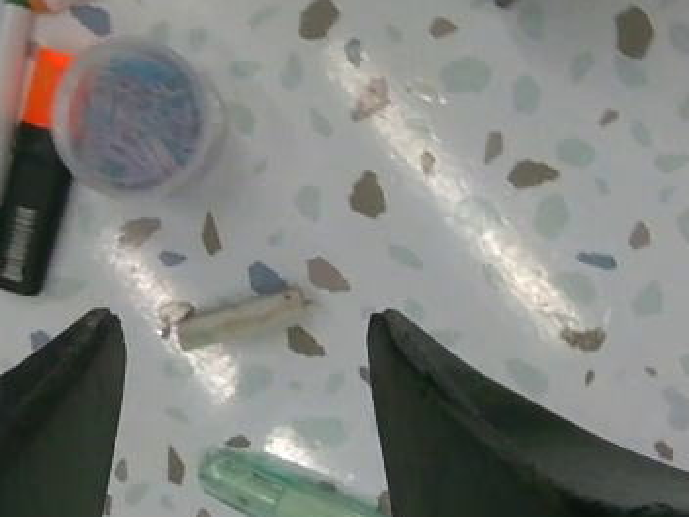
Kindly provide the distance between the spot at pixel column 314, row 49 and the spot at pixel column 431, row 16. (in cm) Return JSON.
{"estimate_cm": 5.1}

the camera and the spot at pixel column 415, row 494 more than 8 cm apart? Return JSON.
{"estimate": true}

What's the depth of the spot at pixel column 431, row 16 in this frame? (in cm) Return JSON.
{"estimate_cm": 32.5}

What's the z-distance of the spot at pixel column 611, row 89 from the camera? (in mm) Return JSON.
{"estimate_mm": 332}

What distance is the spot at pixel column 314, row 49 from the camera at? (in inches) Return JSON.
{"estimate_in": 12.8}

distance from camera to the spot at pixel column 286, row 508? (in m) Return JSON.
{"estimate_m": 0.335}

